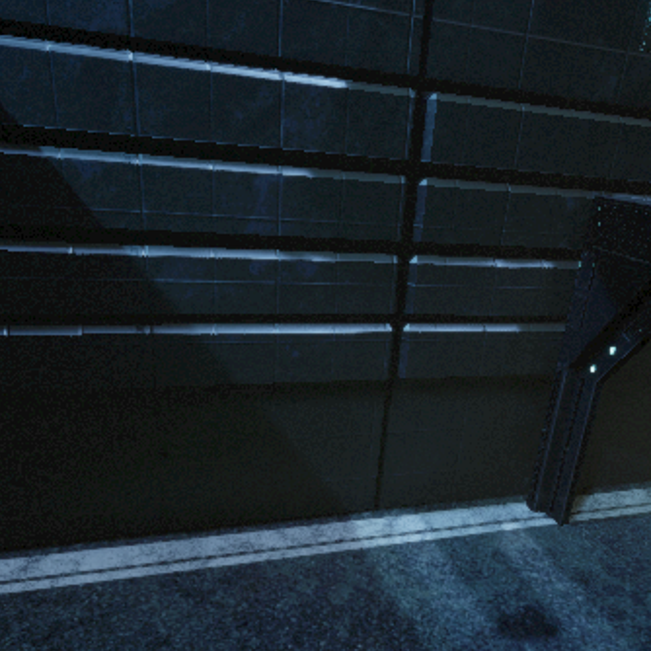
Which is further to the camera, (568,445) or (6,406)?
(568,445)

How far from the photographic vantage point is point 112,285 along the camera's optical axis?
7492 mm

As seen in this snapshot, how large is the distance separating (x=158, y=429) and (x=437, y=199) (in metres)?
4.66

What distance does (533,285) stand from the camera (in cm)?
883

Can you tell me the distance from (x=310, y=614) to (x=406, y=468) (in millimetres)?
2946

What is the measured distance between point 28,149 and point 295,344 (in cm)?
349

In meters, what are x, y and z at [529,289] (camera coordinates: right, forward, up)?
(2.92, 8.83, 0.46)

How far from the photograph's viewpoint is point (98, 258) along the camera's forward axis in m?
7.38

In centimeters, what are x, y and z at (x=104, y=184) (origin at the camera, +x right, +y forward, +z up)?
(-230, 721, 141)

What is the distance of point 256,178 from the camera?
7.56m

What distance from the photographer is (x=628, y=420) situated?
10.3 metres

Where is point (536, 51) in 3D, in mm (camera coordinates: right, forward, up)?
(2653, 8177, 3283)

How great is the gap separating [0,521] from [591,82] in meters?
9.50

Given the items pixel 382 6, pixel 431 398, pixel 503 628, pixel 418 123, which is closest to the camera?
pixel 503 628

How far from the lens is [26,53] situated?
6.77 metres

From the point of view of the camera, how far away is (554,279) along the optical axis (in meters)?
8.89

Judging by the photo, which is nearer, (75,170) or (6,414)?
(75,170)

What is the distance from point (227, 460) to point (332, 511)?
1.88 metres

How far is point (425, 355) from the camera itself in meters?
8.72

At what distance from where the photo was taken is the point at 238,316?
7980 millimetres

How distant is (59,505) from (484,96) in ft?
25.0

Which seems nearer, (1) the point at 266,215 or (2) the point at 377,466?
(1) the point at 266,215

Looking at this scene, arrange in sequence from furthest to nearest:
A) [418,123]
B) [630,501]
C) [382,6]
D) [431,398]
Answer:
[630,501]
[431,398]
[418,123]
[382,6]
